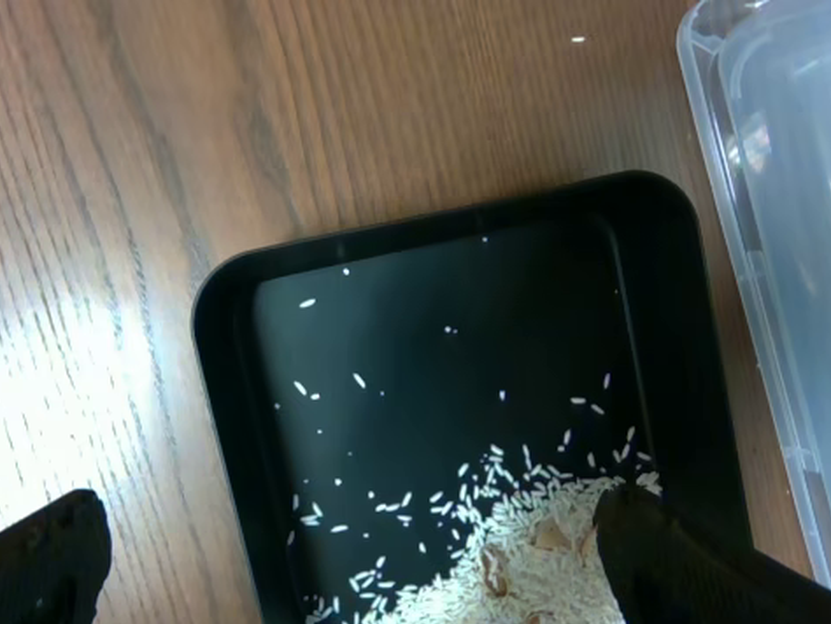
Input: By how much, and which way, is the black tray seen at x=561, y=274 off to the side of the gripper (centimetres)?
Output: right 9.0 centimetres
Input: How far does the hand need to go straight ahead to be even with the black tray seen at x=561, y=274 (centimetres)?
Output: 15.5 centimetres
